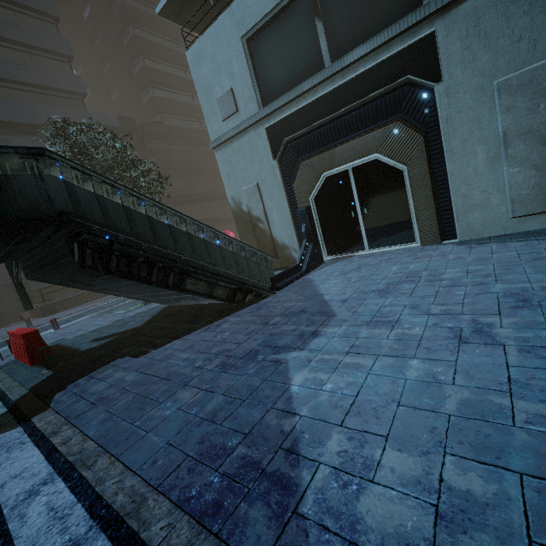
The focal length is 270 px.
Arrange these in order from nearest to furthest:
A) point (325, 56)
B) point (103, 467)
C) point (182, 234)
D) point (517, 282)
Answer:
point (103, 467), point (517, 282), point (182, 234), point (325, 56)

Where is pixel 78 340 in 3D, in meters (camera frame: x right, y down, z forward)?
(-6.38, 2.23, 8.97)

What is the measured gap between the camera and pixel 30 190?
14.2 feet

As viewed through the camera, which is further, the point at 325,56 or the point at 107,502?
the point at 325,56

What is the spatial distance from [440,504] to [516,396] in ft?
4.15

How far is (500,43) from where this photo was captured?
6.57 meters

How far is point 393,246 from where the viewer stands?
940 cm

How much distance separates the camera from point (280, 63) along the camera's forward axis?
9961mm

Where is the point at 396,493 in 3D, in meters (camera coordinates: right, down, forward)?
(0.83, 1.48, 1.83)

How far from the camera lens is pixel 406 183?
8.62 m

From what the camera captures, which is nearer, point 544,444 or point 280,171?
point 544,444

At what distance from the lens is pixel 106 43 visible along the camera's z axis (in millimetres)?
31078

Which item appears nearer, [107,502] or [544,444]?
[544,444]

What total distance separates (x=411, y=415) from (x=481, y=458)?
57 centimetres

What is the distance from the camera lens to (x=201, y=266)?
21.7 feet

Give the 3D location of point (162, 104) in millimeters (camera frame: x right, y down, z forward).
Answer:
(-12128, -18496, 29969)

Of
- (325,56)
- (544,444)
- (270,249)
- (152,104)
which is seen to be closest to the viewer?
(544,444)

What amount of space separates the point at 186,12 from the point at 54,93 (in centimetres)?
1754

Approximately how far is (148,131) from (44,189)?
27533 mm

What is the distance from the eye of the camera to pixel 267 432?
8.83 feet

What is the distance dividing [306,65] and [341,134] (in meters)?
2.73

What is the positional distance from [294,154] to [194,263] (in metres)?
6.53

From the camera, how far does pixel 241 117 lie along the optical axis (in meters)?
11.4
